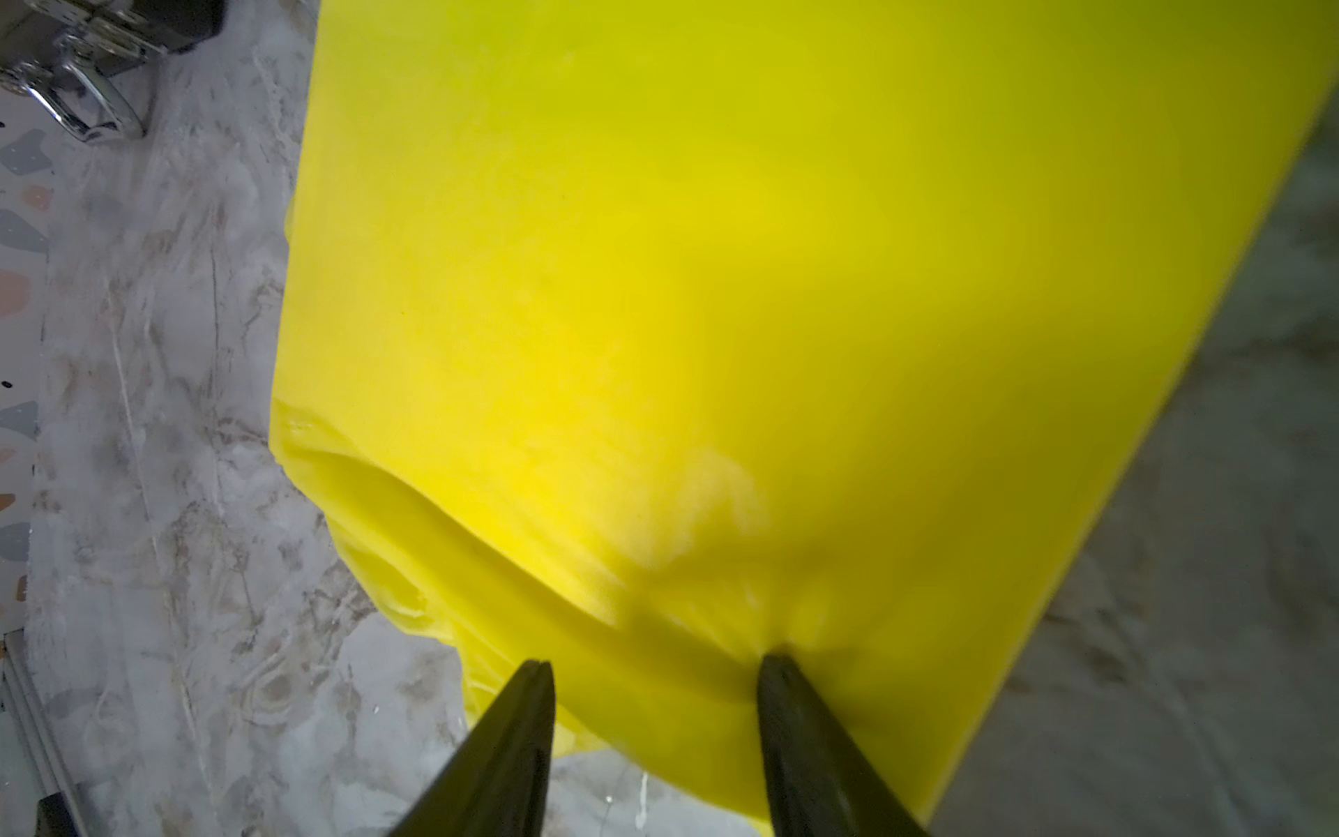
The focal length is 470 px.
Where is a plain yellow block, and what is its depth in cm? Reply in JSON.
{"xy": [750, 298], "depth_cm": 9.0}
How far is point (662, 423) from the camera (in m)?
0.099
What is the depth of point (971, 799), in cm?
8.1
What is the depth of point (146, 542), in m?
0.280
